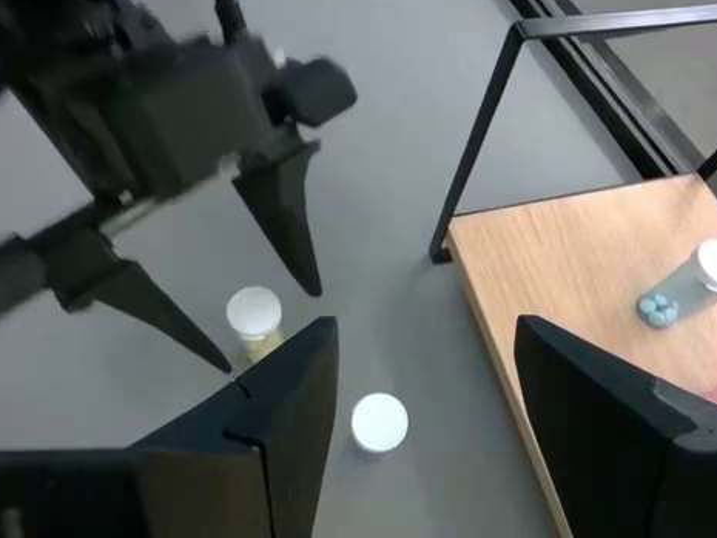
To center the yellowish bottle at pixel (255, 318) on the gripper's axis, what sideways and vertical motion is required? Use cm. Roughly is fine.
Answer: Left by 8 centimeters / down by 6 centimeters
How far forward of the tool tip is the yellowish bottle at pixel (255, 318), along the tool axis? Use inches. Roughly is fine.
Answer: Approximately 5 inches
